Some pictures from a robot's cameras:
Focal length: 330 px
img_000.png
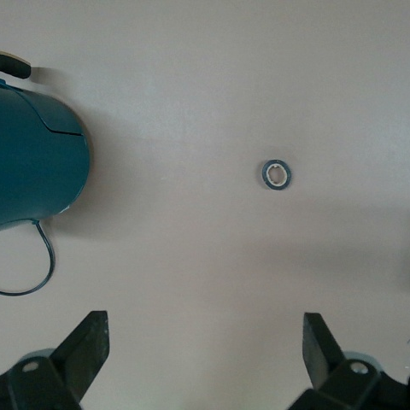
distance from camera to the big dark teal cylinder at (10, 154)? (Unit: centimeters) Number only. 40.5
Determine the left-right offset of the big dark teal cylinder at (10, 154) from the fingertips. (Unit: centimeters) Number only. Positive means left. 25.7
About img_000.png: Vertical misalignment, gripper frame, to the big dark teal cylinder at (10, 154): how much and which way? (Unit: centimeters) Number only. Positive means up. 10.8
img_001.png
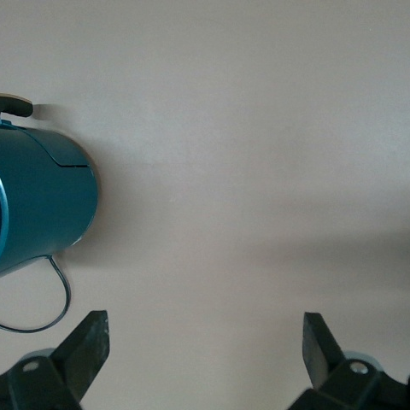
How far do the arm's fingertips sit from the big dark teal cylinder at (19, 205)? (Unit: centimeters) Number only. 34.0
